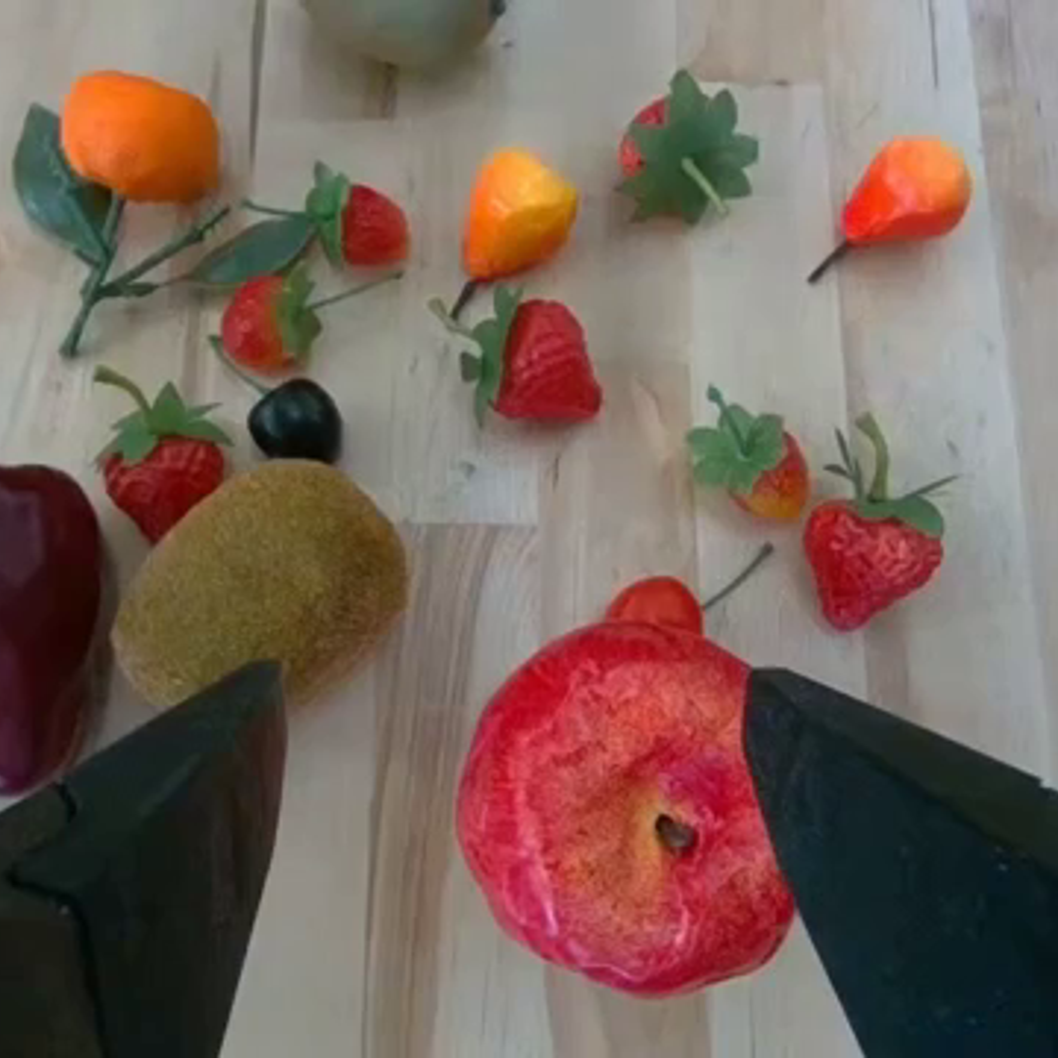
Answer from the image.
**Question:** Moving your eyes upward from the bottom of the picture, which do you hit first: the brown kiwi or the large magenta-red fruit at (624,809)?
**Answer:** the large magenta-red fruit

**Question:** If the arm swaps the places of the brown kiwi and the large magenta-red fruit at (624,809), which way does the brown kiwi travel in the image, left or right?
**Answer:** right

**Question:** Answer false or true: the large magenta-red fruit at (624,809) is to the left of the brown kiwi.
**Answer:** false

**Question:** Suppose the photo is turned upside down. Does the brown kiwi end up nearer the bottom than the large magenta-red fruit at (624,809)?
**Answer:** yes

